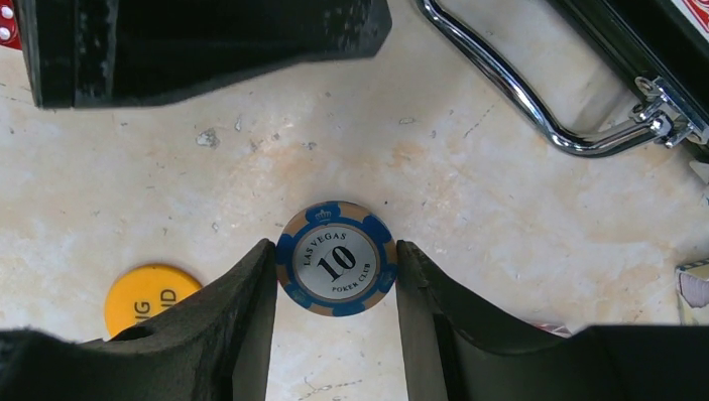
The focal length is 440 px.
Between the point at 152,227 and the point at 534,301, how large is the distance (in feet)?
0.584

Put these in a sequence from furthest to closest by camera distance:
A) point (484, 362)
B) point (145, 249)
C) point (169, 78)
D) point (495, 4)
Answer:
point (145, 249)
point (495, 4)
point (169, 78)
point (484, 362)

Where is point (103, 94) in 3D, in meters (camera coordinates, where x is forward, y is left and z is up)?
(0.072, 0.042, 0.018)

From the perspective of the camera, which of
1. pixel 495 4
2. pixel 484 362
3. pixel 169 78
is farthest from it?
pixel 495 4

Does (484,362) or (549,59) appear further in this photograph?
(549,59)

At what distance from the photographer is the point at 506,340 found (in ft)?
0.222

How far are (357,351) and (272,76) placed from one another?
0.433 feet

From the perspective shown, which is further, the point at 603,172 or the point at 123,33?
the point at 603,172

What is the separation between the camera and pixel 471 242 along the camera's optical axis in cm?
19.8

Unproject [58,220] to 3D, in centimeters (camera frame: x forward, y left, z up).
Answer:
(19.3, 13.2, -0.9)

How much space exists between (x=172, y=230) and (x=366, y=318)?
9.7 centimetres

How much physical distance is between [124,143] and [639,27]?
0.203m

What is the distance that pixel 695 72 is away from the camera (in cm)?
14.6

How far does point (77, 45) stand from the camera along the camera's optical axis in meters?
0.064

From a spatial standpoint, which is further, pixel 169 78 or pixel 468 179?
pixel 468 179

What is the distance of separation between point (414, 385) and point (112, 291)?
0.149m

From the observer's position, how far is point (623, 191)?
0.194m

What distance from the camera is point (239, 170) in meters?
0.189

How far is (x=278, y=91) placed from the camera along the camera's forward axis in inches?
7.16

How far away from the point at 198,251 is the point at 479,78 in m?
0.145

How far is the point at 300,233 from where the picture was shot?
140mm

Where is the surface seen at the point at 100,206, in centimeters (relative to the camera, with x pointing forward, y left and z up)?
(19.2, 11.3, -0.2)

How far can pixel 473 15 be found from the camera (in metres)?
0.176
